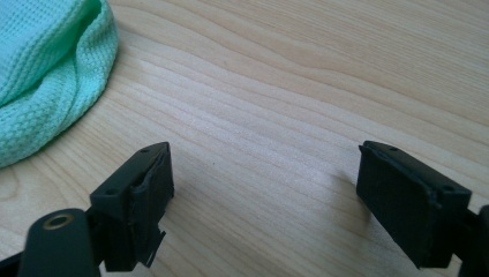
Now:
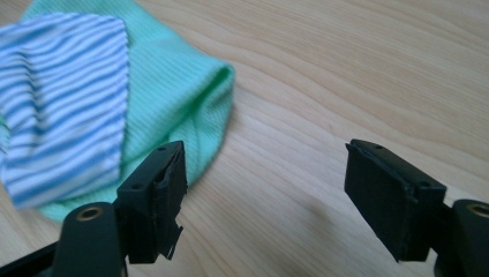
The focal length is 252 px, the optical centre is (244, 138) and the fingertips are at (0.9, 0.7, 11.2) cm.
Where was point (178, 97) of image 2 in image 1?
[40, 33]
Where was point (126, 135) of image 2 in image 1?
out of view
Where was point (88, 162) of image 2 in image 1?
out of view
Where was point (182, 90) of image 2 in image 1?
[45, 25]
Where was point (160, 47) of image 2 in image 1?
out of view
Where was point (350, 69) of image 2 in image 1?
[250, 9]
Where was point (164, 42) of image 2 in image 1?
out of view
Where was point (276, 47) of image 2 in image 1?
out of view
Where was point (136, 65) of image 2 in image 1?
out of view
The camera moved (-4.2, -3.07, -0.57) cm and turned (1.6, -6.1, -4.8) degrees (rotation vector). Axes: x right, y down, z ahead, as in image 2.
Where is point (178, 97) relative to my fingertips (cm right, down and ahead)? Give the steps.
In image 1: (40, 33)
Lens distortion: small
Corrected for the turn = (40, 33) rotated by (-1.6, 6.1, 4.8) degrees = (91, 34)
Shift in x = 91 - 178 = -87 px
Pixels from centre = 91 - 244 = -153 px
Depth = (focal length · move right - pixels from centre · move ahead) / shift = (252 · (-4.2) - (-153) · (-0.57)) / (-87) = (-1058.4 - 87.21) / (-87) = -1145.61 / (-87) = 13.2 cm
Right of the camera = (x - centre x) · depth / focal length = (178 - 244) · 13.2 / 252 = -3.5 cm
Down from the camera = (y - centre y) · depth / focal length = (97 - 138) · 13.2 / 252 = -2.1 cm
Offset = (right, down, depth) - fingertips = (-3.5, -2.1, 13.2) - (0.9, 0.7, 11.2) = (-4.4, -2.8, 2.0) cm
Would closing now pinch that exact spot? no
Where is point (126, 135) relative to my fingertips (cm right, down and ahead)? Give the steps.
In image 1: out of view, so can't triangulate
Estimated depth ≈ 13.1 cm
Right of the camera = (x - centre x) · depth / focal length = (126 - 244) · 13.1 / 252 = -6.1 cm
Down from the camera = (y - centre y) · depth / focal length = (135 - 138) · 13.1 / 252 = -0.2 cm
Offset = (right, down, depth) - fingertips = (-6.1, -0.2, 13.1) - (0.9, 0.7, 11.2) = (-7.0, -0.9, 1.9) cm
Would closing now pinch that exact spot? no
